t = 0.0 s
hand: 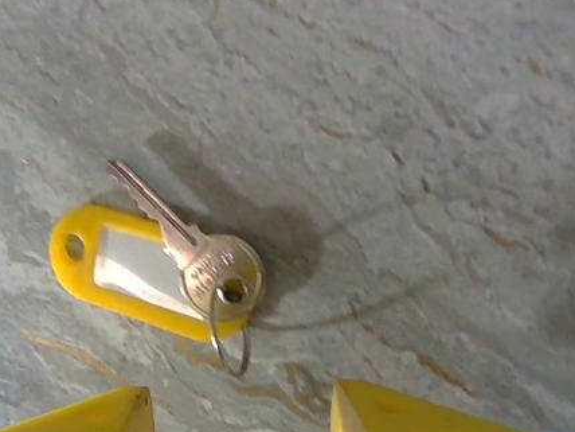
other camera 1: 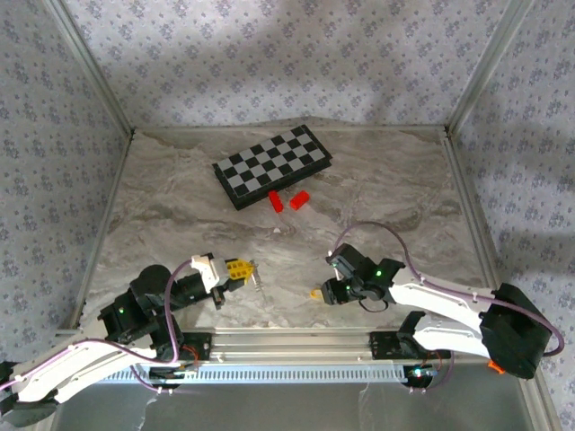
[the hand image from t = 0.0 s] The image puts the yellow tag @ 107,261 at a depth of 4.5 inches.
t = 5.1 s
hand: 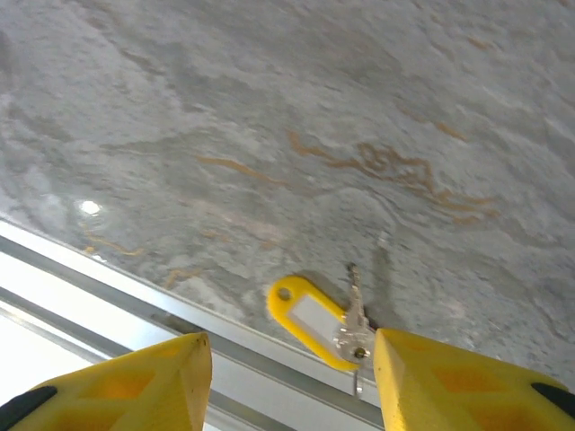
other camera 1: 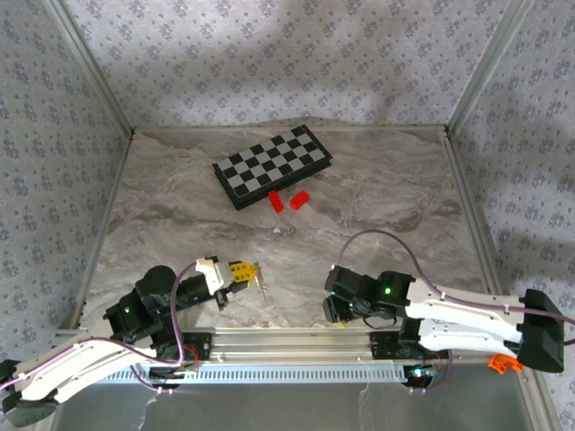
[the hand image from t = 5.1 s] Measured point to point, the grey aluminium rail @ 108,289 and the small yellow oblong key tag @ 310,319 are 4.0 inches apart.
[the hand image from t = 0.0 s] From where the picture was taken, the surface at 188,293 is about 4.4 inches away.
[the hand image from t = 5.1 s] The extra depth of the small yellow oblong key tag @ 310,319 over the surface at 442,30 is 1.3 inches.
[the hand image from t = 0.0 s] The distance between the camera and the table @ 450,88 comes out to 3.7 inches.
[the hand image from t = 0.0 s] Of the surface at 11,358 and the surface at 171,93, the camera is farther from the surface at 11,358.
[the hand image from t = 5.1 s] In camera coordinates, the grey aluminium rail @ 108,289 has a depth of 6.7 inches.
